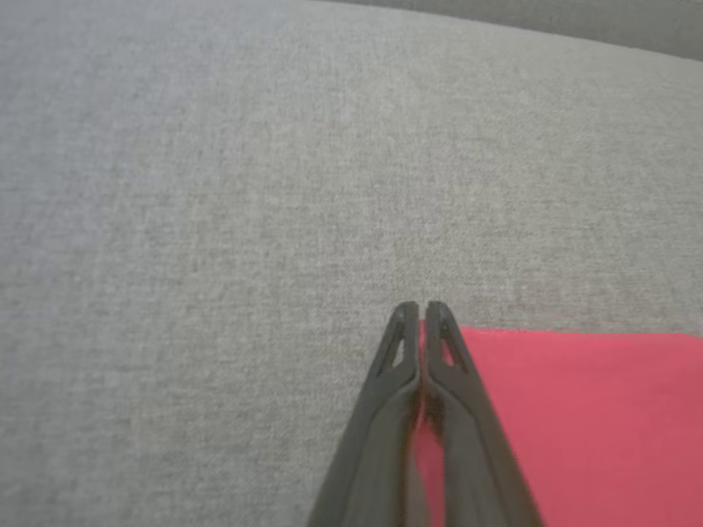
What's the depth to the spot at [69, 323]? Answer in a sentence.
The distance from the camera to the spot at [69, 323] comes out to 12cm.

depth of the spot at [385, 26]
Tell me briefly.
The camera is separated from the spot at [385, 26] by 19cm.

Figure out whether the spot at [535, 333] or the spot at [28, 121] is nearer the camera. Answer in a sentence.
Of the two, the spot at [28, 121] and the spot at [535, 333], the one nearest the camera is the spot at [535, 333].

